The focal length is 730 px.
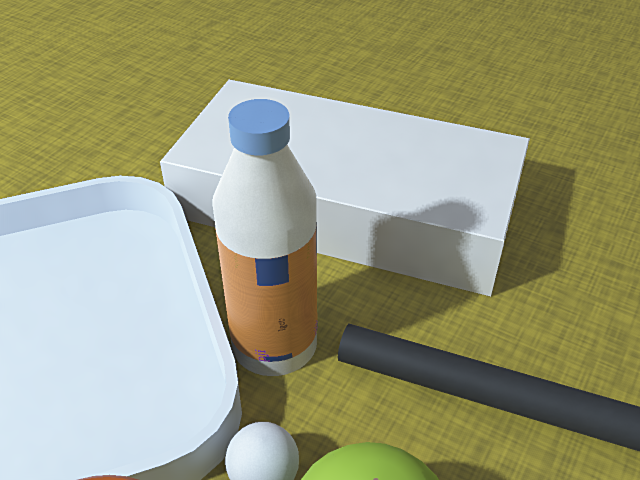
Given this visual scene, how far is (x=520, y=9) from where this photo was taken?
32.24 inches

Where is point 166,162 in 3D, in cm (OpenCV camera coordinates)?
(-11.2, -5.6, 52.9)

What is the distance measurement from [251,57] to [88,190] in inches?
10.50

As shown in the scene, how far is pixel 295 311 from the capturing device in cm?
42.3

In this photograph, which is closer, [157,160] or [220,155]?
[220,155]

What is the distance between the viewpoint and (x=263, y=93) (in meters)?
0.594

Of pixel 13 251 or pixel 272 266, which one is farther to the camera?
pixel 13 251

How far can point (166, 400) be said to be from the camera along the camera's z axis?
1.451ft

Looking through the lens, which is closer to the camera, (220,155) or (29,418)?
(29,418)

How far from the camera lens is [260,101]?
0.366 metres

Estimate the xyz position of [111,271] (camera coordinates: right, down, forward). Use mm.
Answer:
(-149, 23, 521)

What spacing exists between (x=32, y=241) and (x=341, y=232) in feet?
0.760

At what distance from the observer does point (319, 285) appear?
515 mm

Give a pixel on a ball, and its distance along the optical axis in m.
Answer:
[262,453], 0.377 m

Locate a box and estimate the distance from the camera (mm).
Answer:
(374,183), 511 mm

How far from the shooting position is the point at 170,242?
1.779 ft

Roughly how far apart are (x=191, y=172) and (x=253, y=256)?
16.2 centimetres

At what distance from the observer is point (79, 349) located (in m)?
0.470

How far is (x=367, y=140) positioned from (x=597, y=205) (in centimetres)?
19.3
